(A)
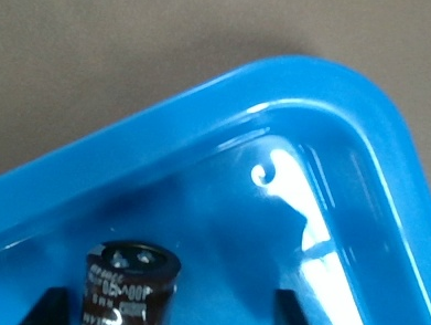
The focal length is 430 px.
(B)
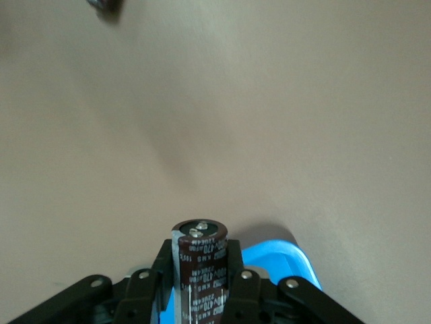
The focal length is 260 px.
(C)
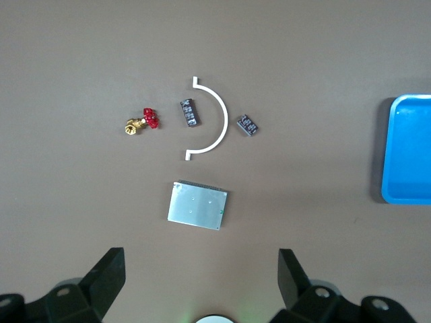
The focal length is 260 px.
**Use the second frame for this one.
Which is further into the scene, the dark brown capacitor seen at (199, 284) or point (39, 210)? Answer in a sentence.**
Point (39, 210), it's more distant.

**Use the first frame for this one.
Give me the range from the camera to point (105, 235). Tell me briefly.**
Roughly 0.144m from the viewpoint.

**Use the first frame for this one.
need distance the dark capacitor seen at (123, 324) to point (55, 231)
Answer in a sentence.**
I'd say 0.040m.

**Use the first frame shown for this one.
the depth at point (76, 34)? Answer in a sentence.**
Its depth is about 0.137m.

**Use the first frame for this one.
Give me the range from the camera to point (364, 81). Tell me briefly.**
Somewhere near 0.113m.

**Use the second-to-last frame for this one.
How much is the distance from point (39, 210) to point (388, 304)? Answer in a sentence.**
It comes to 0.449m.

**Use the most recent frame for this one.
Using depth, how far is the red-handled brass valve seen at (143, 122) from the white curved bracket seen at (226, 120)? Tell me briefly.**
About 0.198m, straight-line.

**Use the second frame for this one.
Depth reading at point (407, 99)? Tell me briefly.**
Estimated at 0.277m.

